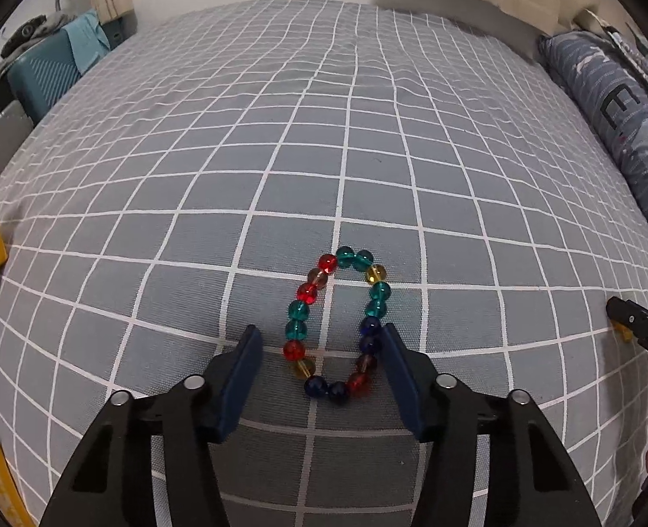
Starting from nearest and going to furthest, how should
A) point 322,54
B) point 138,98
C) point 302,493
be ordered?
point 302,493, point 138,98, point 322,54

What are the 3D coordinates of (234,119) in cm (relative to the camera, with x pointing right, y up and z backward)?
(-8.3, 13.6, -21.4)

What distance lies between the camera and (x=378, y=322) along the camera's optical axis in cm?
11.6

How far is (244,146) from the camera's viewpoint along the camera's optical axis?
0.614 ft

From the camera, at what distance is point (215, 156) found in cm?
18.0

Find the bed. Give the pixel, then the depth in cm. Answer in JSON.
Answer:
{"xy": [278, 165], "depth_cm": 17.5}

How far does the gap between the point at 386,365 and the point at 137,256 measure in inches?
5.74

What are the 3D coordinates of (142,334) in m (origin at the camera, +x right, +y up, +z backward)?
(-0.090, -0.035, -0.106)

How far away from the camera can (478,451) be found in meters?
0.086

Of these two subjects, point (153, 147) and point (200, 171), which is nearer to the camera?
point (200, 171)

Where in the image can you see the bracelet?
(337, 324)

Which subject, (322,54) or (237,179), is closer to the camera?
(237,179)

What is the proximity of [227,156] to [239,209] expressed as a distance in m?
0.061

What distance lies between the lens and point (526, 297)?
13.0 centimetres

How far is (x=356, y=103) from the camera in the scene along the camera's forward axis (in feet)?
0.778

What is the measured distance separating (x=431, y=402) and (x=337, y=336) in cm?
5.7

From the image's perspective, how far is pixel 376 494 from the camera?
7.9 centimetres

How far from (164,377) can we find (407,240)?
0.145 m

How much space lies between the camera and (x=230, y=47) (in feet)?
1.180
